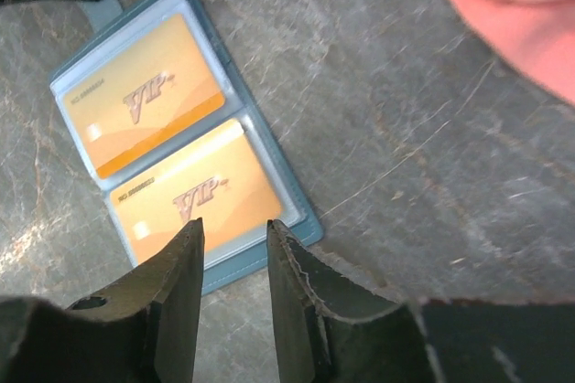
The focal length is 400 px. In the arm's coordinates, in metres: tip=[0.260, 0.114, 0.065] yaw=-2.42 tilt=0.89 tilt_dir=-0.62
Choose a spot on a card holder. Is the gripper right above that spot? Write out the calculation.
Card holder: at (177, 145)
Spot straight below the gripper: (267, 212)
Offset right in the image ≈ -0.045 m
Offset up in the image ≈ 0.035 m
Image right, in the arm's axes = (cos(yaw), sin(yaw)) = (cos(-2.42), sin(-2.42)) = (-0.751, -0.661)
Image up, in the arm's axes = (-sin(yaw), cos(yaw)) = (0.661, -0.751)
Move = offset right × image right + offset up × image up = -0.045 × (-0.751, -0.661) + 0.035 × (0.661, -0.751) = (0.057, 0.003) m
Target = tip + move = (0.260, 0.114) + (0.057, 0.003) = (0.317, 0.117) m
Length of the move = √(0.057² + 0.003²) = 0.057 m
Lined up (within 0.02 m)? 0.057 ≥ 0.02, so no
